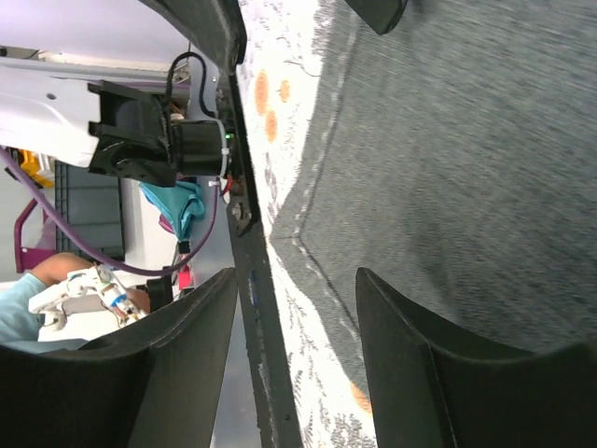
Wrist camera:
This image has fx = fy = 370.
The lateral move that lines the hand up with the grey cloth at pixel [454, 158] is 59 millimetres to the right.
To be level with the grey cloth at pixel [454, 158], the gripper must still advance 25 millimetres.
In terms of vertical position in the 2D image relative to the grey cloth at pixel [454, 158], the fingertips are further down.
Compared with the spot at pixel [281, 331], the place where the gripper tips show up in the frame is higher.
